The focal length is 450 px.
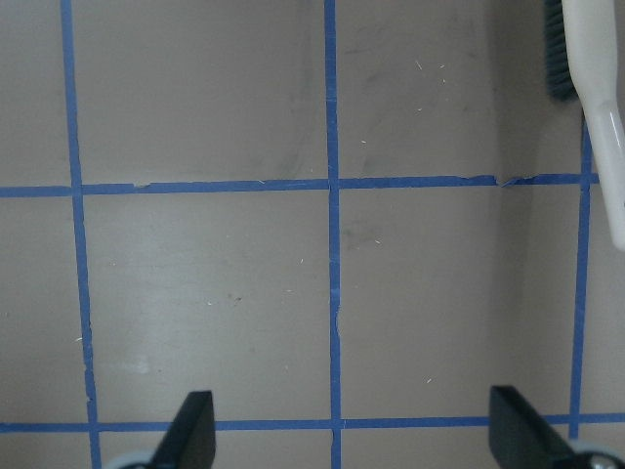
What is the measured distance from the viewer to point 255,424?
455 millimetres

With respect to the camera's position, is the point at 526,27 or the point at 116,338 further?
the point at 116,338

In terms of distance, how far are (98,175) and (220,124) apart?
126 millimetres

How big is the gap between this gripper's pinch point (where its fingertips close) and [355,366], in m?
0.296

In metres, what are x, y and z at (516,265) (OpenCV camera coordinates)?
(0.193, 0.028, 0.432)

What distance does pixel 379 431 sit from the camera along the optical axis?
1.487 ft

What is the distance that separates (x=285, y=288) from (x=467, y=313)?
17.7cm

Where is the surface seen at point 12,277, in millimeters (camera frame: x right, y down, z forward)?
(-293, 41, 440)

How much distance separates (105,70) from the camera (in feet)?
1.363

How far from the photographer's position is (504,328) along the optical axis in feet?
1.442

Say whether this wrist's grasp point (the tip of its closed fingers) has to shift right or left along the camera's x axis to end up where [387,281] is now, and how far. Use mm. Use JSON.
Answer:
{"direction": "right", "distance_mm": 59}

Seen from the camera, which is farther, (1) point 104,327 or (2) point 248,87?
(1) point 104,327

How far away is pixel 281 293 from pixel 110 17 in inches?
11.74

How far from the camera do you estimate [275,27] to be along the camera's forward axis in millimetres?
410

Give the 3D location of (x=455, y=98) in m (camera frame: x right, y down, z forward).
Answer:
(0.130, -0.126, 0.415)

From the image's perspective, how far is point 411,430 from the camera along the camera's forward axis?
45.3cm

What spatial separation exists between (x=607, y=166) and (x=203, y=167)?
1.115 feet

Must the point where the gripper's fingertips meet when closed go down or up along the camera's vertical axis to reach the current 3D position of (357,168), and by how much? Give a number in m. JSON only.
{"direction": "up", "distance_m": 0.121}

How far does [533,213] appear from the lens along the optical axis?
0.426 meters

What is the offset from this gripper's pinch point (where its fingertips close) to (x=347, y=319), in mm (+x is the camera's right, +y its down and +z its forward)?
(20, 23, 280)

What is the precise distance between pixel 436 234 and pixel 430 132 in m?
0.095

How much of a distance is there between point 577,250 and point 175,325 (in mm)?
393

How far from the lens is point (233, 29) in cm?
41.0

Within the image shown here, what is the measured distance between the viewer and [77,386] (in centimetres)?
45.2
